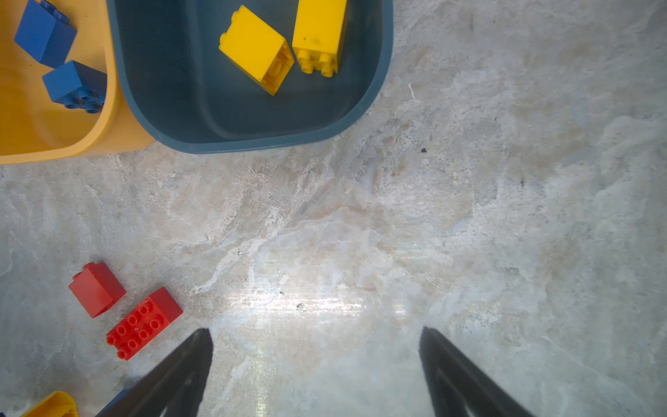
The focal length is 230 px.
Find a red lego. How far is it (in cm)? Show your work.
Position in the image: (158, 310)
Opposite edges: (132, 311), (154, 337)
Size in pixels = sqrt((154 - 132)**2 + (337 - 311)**2) = 34 px
Physical size ~ 3.0 cm
Distance from the camera = focal length * physical size / size in pixels = 230 * 3.0 / 34 = 20.3 cm
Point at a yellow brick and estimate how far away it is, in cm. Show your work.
Position in the image: (253, 45)
Opposite edges: (241, 69), (273, 29)
Size in pixels = sqrt((273 - 241)**2 + (69 - 29)**2) = 51 px
Physical size ~ 3.4 cm
Distance from the camera = focal length * physical size / size in pixels = 230 * 3.4 / 51 = 15.3 cm
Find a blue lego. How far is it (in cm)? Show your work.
Position in the image: (75, 83)
Opposite edges: (66, 107), (83, 65)
Size in pixels = sqrt((83 - 66)**2 + (107 - 65)**2) = 45 px
Physical size ~ 3.5 cm
Distance from the camera = focal length * physical size / size in pixels = 230 * 3.5 / 45 = 17.9 cm
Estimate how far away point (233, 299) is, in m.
0.225
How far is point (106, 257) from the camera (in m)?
0.237
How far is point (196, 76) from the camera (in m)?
0.197
